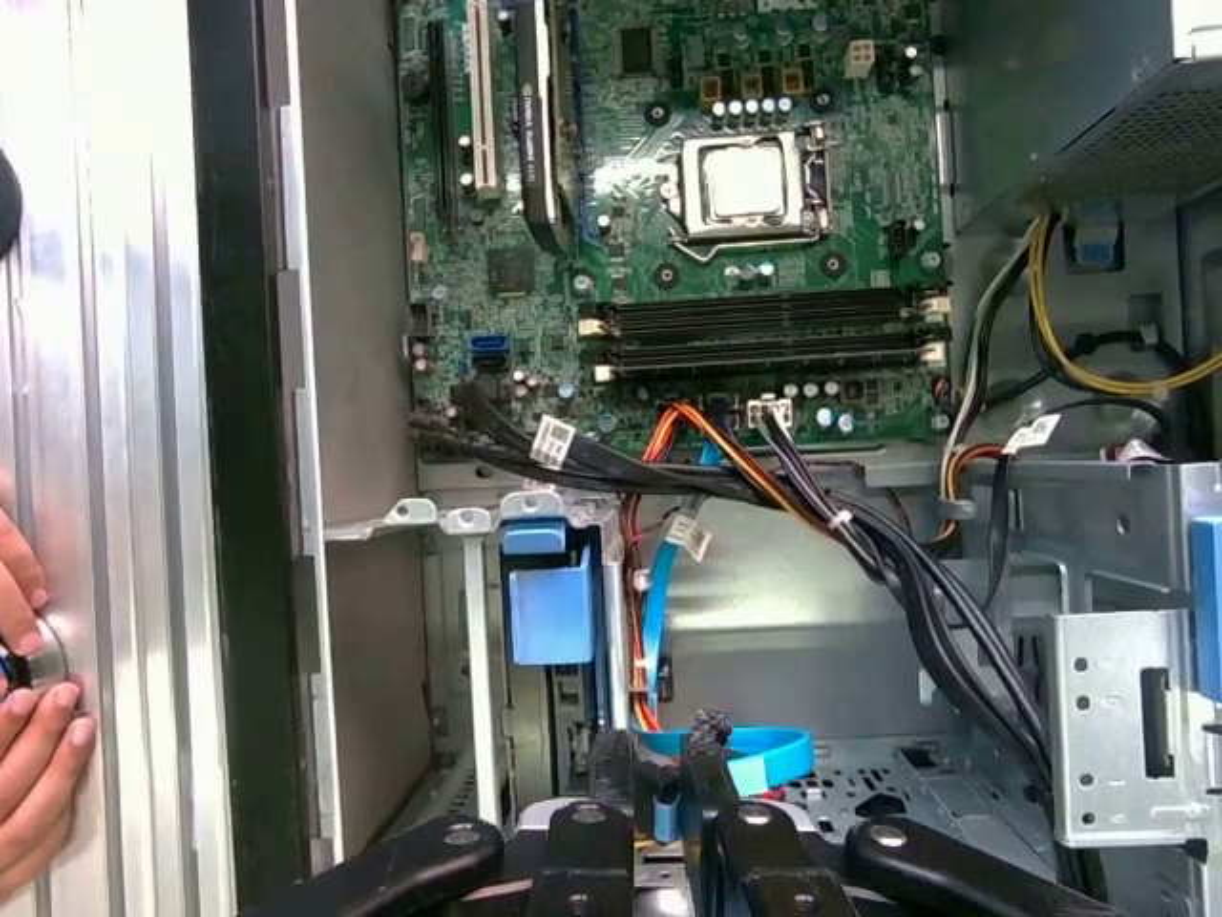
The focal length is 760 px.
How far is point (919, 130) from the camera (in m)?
0.34
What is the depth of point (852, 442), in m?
0.34
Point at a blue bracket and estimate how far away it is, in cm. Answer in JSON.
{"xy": [548, 600], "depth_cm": 20.8}
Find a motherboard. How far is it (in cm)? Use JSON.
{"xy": [676, 199], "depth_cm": 34.2}
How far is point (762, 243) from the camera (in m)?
0.34
